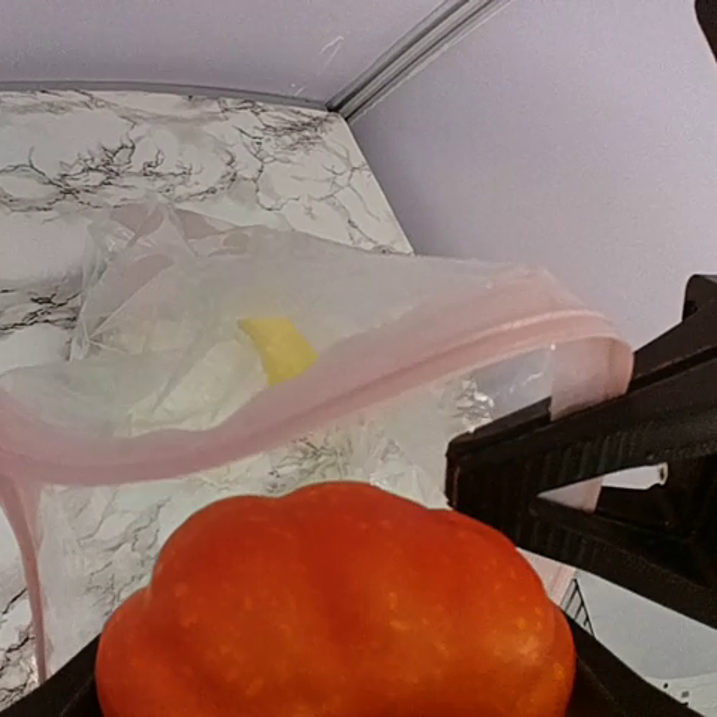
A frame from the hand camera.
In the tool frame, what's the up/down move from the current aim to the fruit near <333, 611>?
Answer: 0.033 m up
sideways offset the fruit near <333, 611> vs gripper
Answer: 0.001 m to the left
